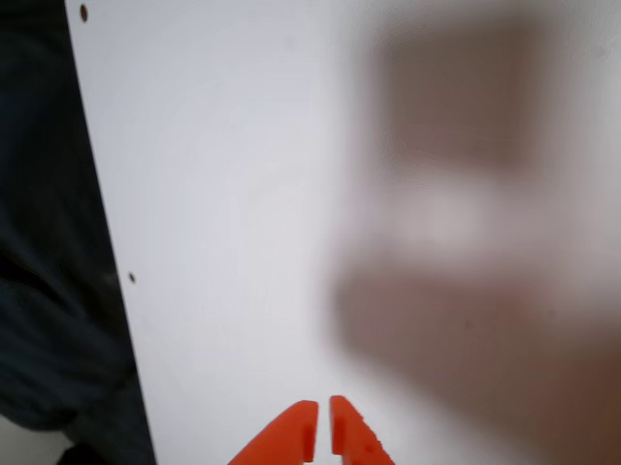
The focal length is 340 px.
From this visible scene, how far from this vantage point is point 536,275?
0.09 metres

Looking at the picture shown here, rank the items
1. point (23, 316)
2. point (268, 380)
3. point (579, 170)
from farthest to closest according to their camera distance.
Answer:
point (23, 316), point (268, 380), point (579, 170)

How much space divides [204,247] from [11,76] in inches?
8.44

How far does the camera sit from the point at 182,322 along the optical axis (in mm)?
188

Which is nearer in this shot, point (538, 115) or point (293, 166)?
point (538, 115)

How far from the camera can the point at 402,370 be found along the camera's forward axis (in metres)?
0.12

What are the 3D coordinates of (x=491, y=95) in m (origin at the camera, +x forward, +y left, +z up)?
(0.078, -0.042, 0.033)

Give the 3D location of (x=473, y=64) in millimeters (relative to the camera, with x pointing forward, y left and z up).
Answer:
(78, -38, 40)

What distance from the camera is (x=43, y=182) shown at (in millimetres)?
268

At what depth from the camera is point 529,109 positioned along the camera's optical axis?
0.246ft

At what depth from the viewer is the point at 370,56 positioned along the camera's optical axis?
0.291 ft

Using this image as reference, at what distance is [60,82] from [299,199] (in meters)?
0.23

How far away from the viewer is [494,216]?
0.09 m

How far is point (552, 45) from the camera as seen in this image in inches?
2.72

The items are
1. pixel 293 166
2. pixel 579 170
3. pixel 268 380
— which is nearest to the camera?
pixel 579 170

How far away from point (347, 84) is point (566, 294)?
0.08m

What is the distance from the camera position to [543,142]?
7.5 centimetres

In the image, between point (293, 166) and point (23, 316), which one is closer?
point (293, 166)

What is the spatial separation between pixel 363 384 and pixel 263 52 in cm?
12.3

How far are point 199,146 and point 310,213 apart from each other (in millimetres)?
55

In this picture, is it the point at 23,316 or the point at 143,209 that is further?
the point at 23,316

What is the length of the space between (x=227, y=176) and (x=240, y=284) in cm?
4.8

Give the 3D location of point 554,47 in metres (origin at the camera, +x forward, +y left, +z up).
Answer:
(0.069, -0.051, 0.039)
